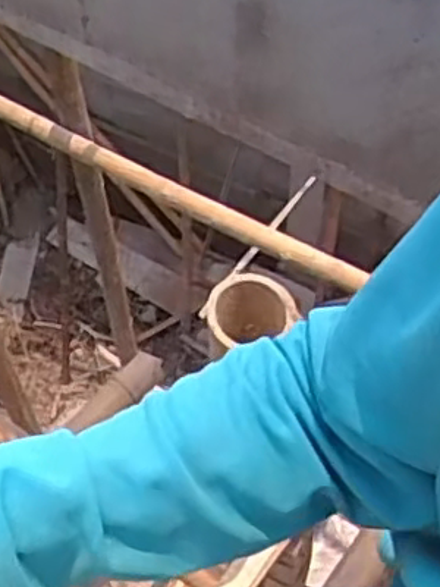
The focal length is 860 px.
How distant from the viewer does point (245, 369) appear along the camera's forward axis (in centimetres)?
44.6

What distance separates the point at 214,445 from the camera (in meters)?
0.429

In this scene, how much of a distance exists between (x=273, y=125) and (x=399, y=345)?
69.9 cm

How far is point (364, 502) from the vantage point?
46.1 centimetres

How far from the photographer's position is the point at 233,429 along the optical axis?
1.417 ft

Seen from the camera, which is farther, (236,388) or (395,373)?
(236,388)

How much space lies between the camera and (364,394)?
40.2cm

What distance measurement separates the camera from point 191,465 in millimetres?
426

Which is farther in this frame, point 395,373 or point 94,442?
point 94,442

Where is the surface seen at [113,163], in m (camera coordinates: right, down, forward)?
(-0.277, -0.337, 2.208)

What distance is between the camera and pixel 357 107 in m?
0.989

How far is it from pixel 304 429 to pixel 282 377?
0.028 m

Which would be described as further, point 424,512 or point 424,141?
point 424,141

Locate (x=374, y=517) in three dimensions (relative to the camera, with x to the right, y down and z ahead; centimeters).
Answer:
(8.4, 12.2, 47.3)

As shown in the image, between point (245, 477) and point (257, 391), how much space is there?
0.044 m

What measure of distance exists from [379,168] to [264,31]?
0.664ft

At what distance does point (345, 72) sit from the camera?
0.960 metres

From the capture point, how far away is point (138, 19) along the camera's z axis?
104.7cm

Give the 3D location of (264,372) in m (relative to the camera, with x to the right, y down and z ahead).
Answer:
(0.023, 0.040, 0.443)

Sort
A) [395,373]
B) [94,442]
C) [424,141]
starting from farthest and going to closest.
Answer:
[424,141] > [94,442] > [395,373]

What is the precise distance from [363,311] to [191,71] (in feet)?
2.364

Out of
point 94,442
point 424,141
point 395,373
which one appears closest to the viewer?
point 395,373

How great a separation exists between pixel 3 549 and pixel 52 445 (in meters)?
0.057
